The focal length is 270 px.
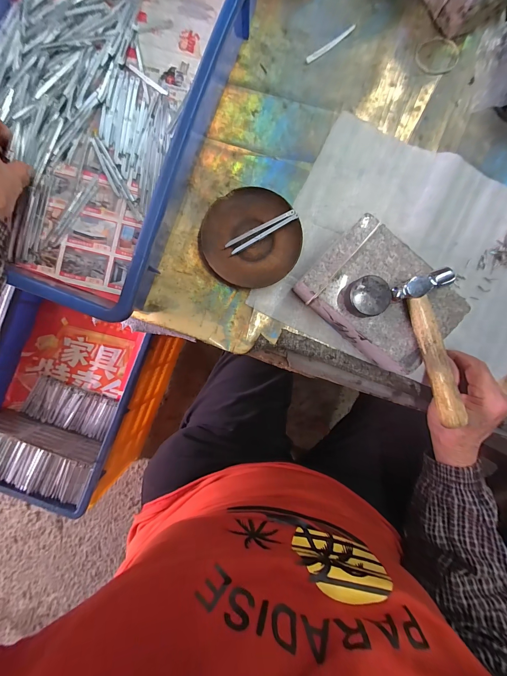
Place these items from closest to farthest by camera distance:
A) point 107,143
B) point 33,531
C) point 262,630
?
1. point 262,630
2. point 107,143
3. point 33,531

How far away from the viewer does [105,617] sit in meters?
0.158

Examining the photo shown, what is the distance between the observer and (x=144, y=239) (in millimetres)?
254

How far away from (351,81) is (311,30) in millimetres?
78

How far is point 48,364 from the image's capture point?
593 mm

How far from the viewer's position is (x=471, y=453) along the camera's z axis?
29.0 centimetres

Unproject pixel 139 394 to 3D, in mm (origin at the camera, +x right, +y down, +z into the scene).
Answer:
(-287, 142, 671)

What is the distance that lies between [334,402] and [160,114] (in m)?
0.844

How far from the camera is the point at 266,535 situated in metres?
0.242

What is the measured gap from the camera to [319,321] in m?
0.330

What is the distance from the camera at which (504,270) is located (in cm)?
33.9

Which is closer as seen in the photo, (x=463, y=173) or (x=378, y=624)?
(x=378, y=624)

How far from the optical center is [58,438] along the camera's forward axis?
1.802 feet

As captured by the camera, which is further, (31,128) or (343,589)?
(31,128)

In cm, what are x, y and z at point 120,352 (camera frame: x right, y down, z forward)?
(-29.7, 3.3, 59.5)

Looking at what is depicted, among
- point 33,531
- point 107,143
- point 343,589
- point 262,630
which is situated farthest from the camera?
point 33,531

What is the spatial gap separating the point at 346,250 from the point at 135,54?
343 mm

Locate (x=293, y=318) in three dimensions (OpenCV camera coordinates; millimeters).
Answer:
(49, -24, 329)

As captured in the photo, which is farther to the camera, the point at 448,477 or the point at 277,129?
the point at 277,129

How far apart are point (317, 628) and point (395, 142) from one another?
485mm

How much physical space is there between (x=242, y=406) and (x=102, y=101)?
1.351 feet

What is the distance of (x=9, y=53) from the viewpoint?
0.966ft

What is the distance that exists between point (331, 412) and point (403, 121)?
0.767 m
